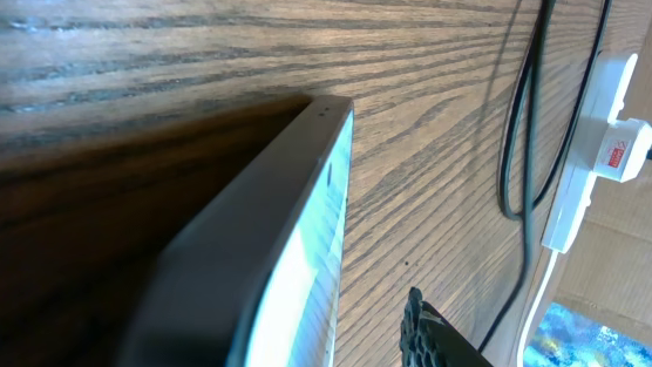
To be level with the white adapter @ x=611, y=142, the gripper must still advance 9.8 in.
The arm's lateral step to align the jaws with the white adapter @ x=611, y=142 is 9.3 in right.
